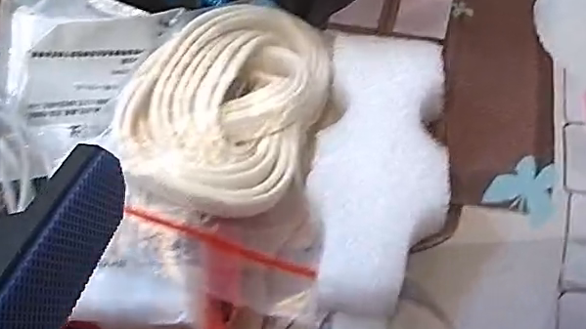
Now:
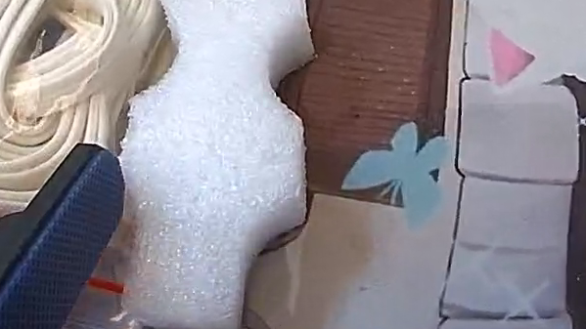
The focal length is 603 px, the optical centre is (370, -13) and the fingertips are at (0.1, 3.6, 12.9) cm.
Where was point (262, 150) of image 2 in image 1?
[418, 173]
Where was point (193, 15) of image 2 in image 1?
[360, 74]
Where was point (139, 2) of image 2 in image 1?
[317, 63]
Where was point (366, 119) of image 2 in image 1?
[495, 152]
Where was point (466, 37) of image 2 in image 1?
[565, 95]
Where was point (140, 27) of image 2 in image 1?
[320, 82]
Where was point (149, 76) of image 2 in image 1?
[324, 117]
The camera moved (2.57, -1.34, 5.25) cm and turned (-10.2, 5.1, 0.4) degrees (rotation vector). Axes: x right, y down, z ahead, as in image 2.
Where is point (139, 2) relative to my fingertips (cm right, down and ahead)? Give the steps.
Match in image 1: (317, 63)
Lens distortion: too large to triangulate
Depth by eye ≈ 14.1 cm
Right of the camera ≈ -5.7 cm
Down from the camera ≈ 0.4 cm
Offset = (right, down, depth) - fingertips = (-5.7, 0.4, 14.1) - (0.1, 3.6, 12.9) = (-5.8, -3.2, 1.2) cm
Between the fingers? no
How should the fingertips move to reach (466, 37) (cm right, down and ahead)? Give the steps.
Match in image 1: (565, 95)
Lens distortion: too large to triangulate
Depth by eye ≈ 17.0 cm
Right of the camera = (x - centre x) * depth / focal length = (466 - 370) * 17.0 / 603 = 2.7 cm
Down from the camera = (y - centre y) * depth / focal length = (37 - (-13)) * 17.0 / 603 = 1.4 cm
Offset = (right, down, depth) - fingertips = (2.7, 1.4, 17.0) - (0.1, 3.6, 12.9) = (2.6, -2.2, 4.1) cm
Between the fingers? no
